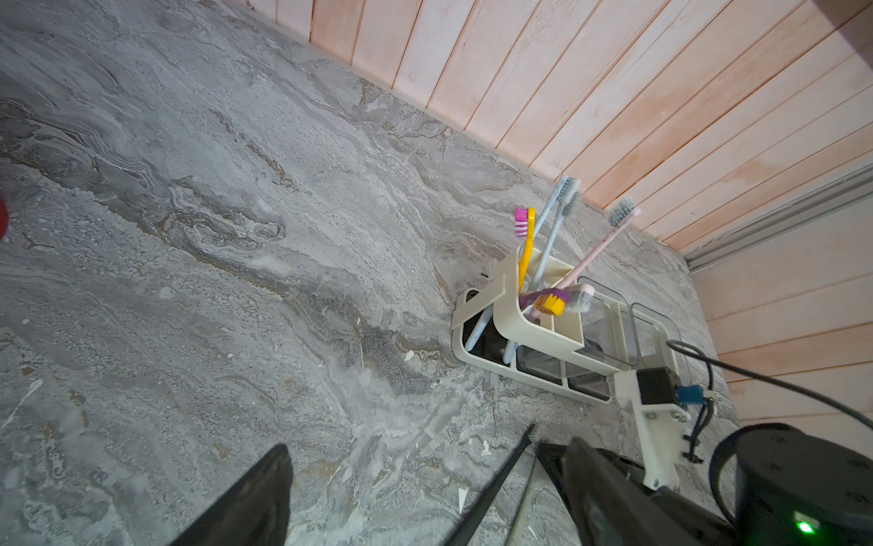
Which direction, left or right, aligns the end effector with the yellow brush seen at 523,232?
right
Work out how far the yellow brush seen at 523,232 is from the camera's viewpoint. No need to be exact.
23 cm
